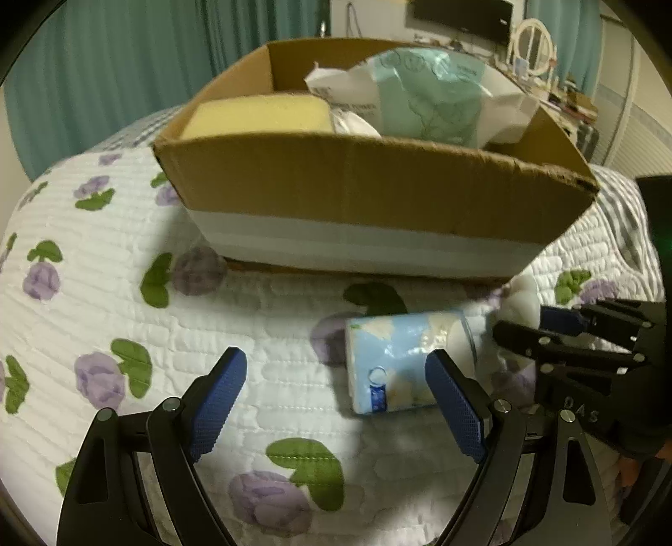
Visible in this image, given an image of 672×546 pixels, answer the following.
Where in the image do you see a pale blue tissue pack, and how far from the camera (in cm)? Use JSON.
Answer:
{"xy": [402, 361], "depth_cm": 12.6}

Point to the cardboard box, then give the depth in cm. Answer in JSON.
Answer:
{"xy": [357, 197], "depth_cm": 9.7}

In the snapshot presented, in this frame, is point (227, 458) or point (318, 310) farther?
point (318, 310)

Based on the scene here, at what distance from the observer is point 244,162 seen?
86mm

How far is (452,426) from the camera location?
0.258 ft

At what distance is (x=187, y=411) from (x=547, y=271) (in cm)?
25.3

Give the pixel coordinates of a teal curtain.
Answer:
(105, 62)

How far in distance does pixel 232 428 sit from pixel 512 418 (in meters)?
0.135

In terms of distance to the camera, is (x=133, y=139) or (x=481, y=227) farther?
(x=133, y=139)

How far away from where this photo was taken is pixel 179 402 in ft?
0.225

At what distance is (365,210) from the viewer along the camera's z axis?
0.335ft

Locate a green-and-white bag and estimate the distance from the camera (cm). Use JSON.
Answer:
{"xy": [419, 96], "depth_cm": 12.4}

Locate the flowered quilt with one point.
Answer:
(84,294)

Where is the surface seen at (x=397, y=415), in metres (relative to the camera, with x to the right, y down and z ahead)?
(0.035, 0.074, 0.127)

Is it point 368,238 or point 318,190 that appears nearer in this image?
point 318,190

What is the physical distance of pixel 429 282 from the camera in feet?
0.562

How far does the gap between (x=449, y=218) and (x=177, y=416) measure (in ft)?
0.416

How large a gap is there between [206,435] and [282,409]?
66 mm

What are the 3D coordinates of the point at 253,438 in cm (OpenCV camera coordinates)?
(-4.4, 8.5, 11.9)

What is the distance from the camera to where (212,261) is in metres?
0.174

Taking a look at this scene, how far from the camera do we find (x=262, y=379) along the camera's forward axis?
0.457 feet

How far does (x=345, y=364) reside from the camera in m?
0.146

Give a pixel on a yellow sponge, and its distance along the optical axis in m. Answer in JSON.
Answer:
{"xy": [256, 115], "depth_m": 0.084}
